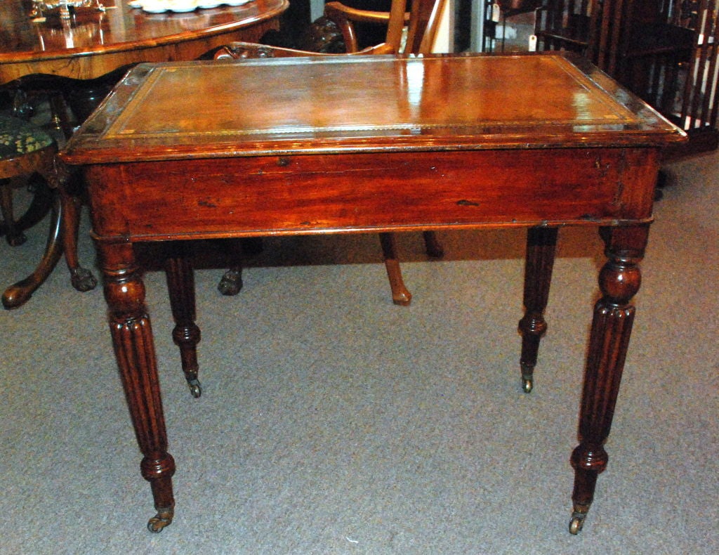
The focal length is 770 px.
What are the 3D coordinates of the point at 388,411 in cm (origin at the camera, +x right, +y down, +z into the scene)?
(7, 34, 194)

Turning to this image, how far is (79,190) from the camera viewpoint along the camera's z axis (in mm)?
2555

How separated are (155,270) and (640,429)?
1682 millimetres

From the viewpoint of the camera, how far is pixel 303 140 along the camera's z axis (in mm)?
1182

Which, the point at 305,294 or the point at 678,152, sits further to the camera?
the point at 678,152

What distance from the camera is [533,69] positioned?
1.59 metres

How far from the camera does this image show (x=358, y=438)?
1.85 metres

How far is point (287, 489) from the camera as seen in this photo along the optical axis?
169 centimetres

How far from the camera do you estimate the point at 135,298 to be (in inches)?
51.4

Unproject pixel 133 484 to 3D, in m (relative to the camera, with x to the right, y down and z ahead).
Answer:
(-0.50, 0.46, 1.72)

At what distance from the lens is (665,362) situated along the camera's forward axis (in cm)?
209

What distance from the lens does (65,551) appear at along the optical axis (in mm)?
1548

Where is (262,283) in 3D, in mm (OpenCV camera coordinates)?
(-324, 20, 2594)

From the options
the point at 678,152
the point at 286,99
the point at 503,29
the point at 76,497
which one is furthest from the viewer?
the point at 503,29

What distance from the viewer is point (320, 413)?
194 cm

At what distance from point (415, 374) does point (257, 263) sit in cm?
90

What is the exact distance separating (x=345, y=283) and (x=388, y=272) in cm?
22

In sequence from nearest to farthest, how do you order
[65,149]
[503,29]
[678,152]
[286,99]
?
[65,149] < [286,99] < [678,152] < [503,29]

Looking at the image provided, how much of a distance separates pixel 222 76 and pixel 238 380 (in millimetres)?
841

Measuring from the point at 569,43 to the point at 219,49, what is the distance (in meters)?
1.64

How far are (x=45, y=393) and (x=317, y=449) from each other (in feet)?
2.52

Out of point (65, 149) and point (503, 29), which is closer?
point (65, 149)

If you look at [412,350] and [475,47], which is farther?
[475,47]
